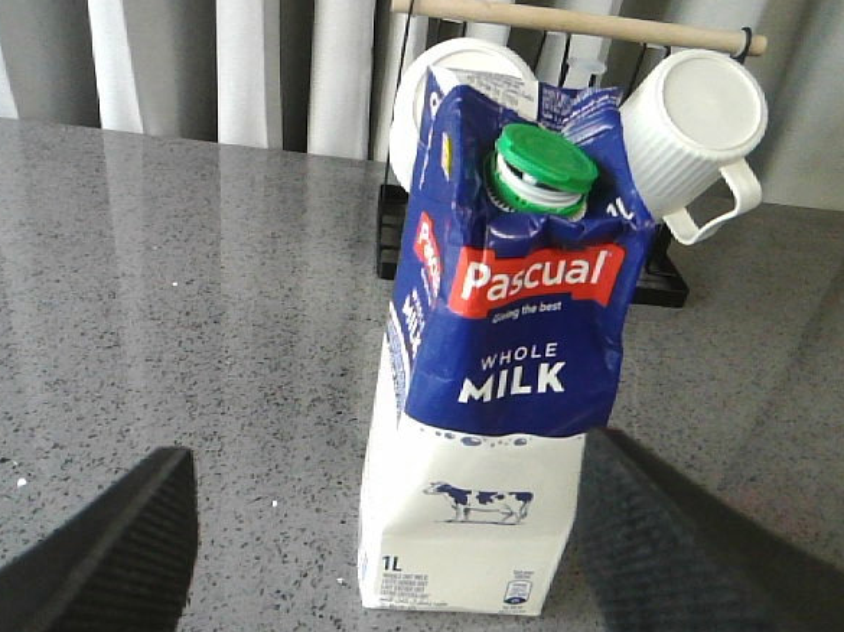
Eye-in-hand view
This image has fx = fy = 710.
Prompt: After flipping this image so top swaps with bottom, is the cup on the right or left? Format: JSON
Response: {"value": "right"}

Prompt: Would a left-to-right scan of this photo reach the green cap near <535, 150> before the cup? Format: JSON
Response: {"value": "yes"}

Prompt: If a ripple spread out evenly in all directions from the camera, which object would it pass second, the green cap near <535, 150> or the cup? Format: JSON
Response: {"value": "the cup"}

